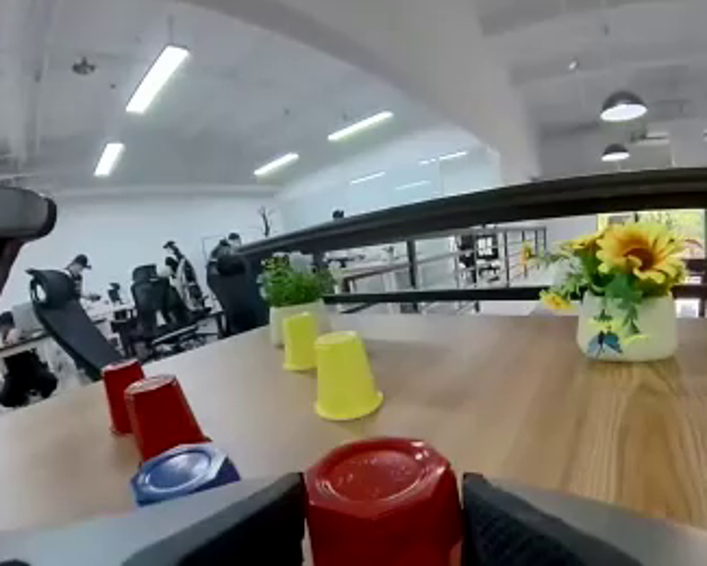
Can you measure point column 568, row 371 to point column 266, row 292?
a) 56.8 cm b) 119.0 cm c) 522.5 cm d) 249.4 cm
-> a) 56.8 cm
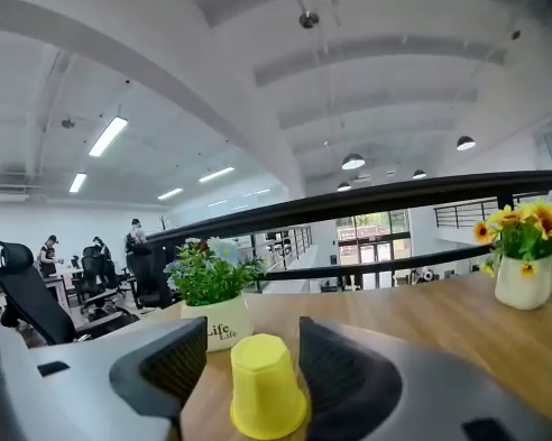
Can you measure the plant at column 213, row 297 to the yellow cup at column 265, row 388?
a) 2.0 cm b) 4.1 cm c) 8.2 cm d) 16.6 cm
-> d) 16.6 cm
